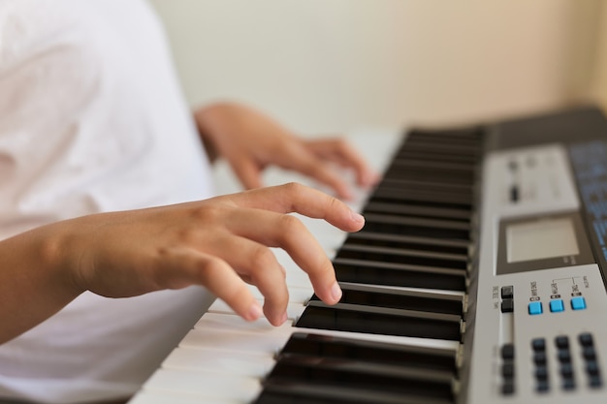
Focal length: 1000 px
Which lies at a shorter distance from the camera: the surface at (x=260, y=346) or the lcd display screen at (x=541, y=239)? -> It's the surface at (x=260, y=346).
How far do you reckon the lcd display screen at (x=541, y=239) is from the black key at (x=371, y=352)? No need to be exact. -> Roughly 15 centimeters.
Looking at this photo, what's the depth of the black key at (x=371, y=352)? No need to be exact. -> Approximately 44 centimeters.
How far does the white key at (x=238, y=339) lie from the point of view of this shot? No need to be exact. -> Maybe 46 centimeters.
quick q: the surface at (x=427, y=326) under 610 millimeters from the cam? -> Yes
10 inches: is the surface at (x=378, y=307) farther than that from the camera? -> Yes
